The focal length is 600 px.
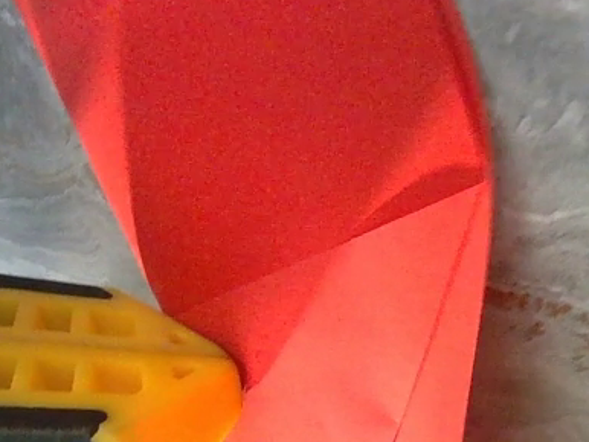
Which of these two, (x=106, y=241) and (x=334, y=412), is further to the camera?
(x=106, y=241)

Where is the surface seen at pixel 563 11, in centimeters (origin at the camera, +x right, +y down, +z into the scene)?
(3.4, -2.6, 7.6)

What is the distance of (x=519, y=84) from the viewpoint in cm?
8.1

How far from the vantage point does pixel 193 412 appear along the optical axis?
0.400ft

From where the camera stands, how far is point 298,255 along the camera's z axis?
116 millimetres

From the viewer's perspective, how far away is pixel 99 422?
0.10m

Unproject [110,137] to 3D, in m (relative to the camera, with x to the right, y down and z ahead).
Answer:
(-0.044, -0.020, 0.145)

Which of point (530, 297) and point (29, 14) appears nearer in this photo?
point (530, 297)

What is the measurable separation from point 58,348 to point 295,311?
0.05 meters

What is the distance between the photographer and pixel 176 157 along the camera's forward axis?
0.13 meters

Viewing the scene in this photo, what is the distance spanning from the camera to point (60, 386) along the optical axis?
0.12 meters

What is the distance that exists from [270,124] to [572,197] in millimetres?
54

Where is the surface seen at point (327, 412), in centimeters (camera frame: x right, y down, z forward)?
(0.7, 3.9, 11.8)

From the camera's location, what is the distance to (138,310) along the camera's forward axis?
0.465ft

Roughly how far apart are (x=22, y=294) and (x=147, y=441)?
1.95 inches

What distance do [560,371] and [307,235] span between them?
50 mm

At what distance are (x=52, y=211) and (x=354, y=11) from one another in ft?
0.40

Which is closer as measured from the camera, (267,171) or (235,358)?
(267,171)

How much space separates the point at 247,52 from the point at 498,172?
0.05m

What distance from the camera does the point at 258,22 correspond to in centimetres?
10.7

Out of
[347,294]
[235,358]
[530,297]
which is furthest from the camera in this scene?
[235,358]

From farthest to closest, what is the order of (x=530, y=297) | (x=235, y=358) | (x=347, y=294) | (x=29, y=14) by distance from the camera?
(x=29, y=14), (x=235, y=358), (x=347, y=294), (x=530, y=297)

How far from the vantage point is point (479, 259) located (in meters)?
0.09
